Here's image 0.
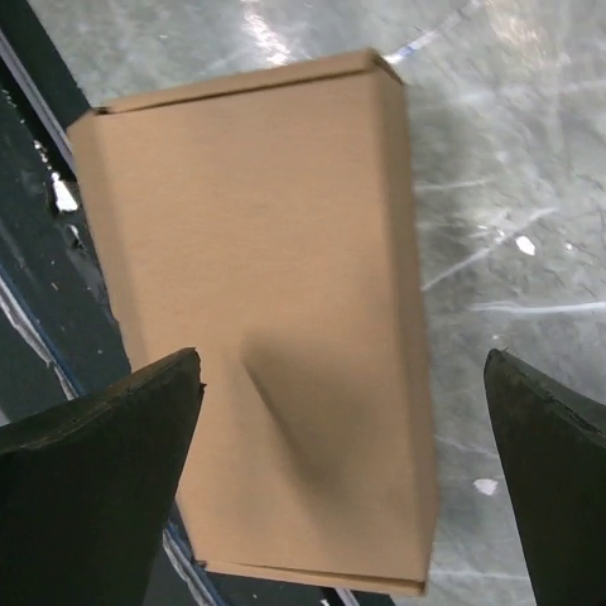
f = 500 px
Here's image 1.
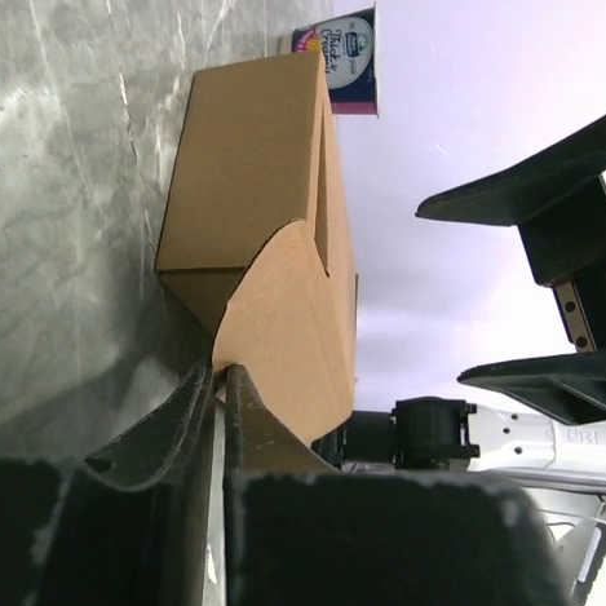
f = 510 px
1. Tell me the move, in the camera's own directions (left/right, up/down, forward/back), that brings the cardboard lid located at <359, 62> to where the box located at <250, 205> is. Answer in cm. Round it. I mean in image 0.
left by 3 cm, then down by 4 cm, then forward by 2 cm
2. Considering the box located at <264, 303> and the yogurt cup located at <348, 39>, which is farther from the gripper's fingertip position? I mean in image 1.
the yogurt cup
